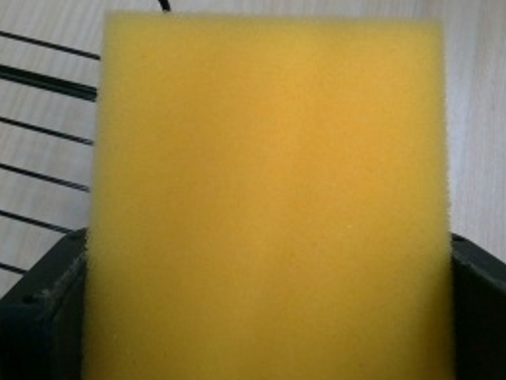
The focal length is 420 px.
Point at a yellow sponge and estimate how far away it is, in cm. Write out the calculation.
Location: (269, 348)
Edges: (89, 234), (447, 234)
Span in pixels = 447 - 89 = 358 px
True span ≈ 6.6 cm
Depth = focal length × true span / span in pixels = 420 × 6.6 / 358 = 7.7 cm
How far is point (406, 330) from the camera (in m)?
0.07
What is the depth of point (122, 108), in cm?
7.6
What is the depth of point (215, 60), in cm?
7.5
